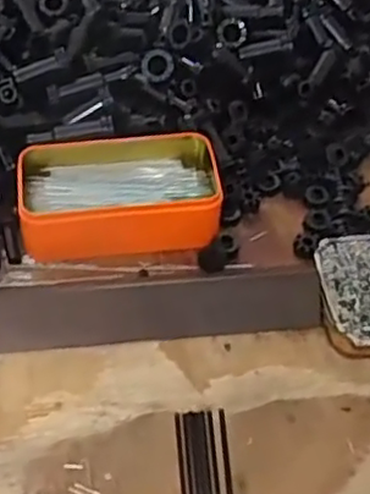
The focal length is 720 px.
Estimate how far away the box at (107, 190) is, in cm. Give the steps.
Edge pixels: (16, 205), (223, 190)
Real span: about 15.4 cm
Apparent span = sqrt((223 - 16)^2 + (205 - 190)^2) = 208 px
Depth = focal length * real span / apparent span = 720 * 15.4 / 208 = 53.3 cm
